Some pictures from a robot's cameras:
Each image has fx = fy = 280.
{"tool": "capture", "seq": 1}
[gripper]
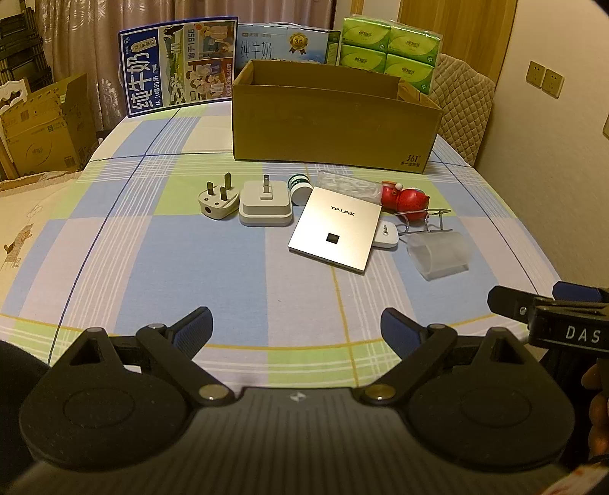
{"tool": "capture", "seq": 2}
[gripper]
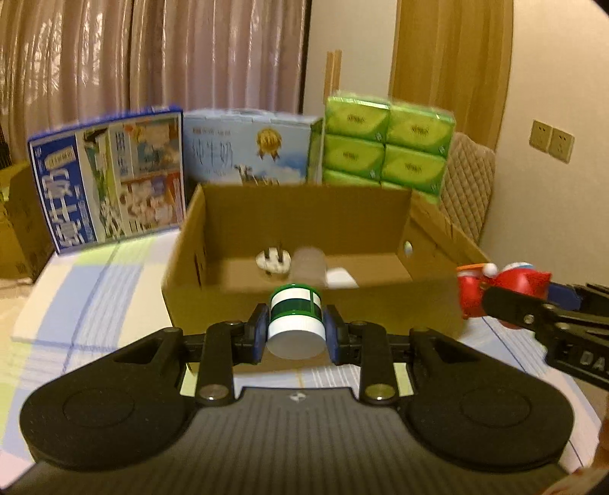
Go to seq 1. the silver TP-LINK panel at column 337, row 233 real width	9 cm
